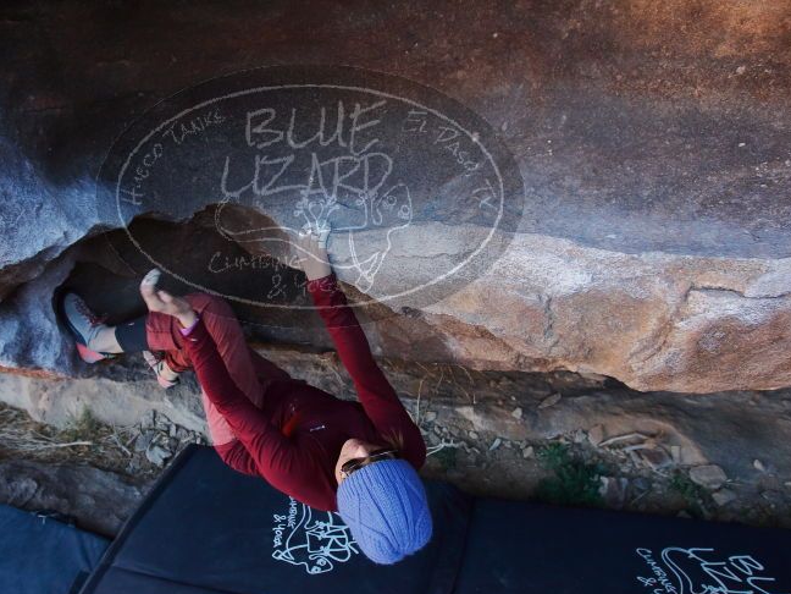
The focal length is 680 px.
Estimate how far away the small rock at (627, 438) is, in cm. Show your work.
Edges: (598, 444), (651, 438)
Physical size ≈ 15.6 cm
Size in pixels = √((651 − 598)² + (444 − 438)²) = 53 px
Depth = focal length × physical size / size in pixels = 680 × 15.6 / 53 = 200.2 cm
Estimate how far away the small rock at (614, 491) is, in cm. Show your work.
Edges: (598, 490), (628, 489)
Physical size ≈ 8.6 cm
Size in pixels = √((628 − 598)² + (490 − 489)²) = 30 px
Depth = focal length × physical size / size in pixels = 680 × 8.6 / 30 = 194.9 cm
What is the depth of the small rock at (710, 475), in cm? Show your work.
Edges: (688, 476), (727, 476)
Physical size ≈ 10.6 cm
Size in pixels = 727 − 688 = 39 px
Depth = focal length × physical size / size in pixels = 680 × 10.6 / 39 = 184.8 cm
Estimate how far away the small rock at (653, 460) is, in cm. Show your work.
Edges: (636, 450), (675, 465)
Physical size ≈ 12.0 cm
Size in pixels = √((675 − 636)² + (465 − 450)²) = 42 px
Depth = focal length × physical size / size in pixels = 680 × 12.0 / 42 = 194.3 cm
